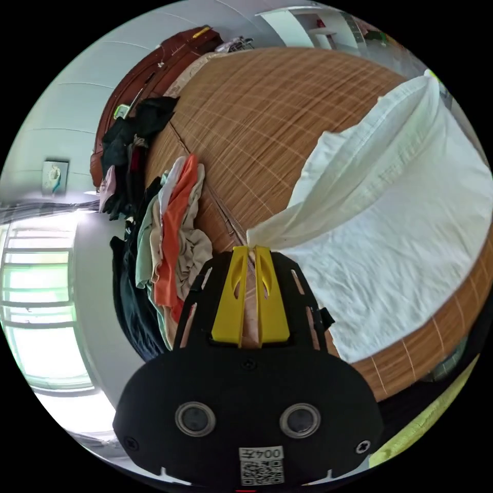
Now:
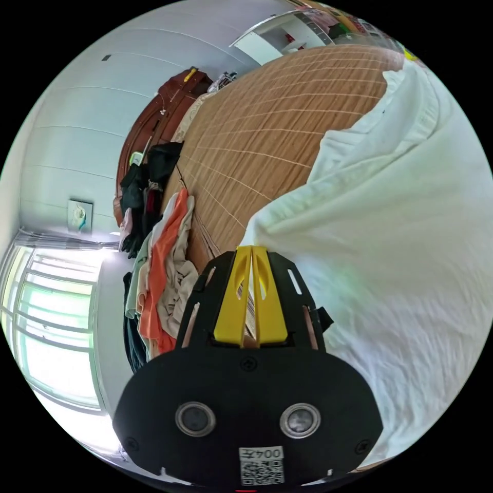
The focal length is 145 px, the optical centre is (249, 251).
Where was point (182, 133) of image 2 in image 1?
[177, 88]
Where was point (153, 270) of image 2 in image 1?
[167, 239]
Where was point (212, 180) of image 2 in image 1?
[231, 155]
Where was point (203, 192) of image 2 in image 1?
[218, 164]
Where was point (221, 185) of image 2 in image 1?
[243, 163]
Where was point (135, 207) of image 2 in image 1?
[118, 165]
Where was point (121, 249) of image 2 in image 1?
[102, 211]
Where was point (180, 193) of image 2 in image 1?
[188, 159]
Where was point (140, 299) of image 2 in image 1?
[156, 268]
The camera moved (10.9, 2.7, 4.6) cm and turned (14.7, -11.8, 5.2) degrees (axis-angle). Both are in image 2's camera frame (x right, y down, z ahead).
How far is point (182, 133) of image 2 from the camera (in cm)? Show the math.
Same point in image 1: (177, 88)
Lens distortion: too large to triangulate
Estimated depth: about 106.6 cm
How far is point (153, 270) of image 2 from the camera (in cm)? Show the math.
Same point in image 1: (167, 239)
Lens distortion: too large to triangulate
Estimated depth: about 32.4 cm
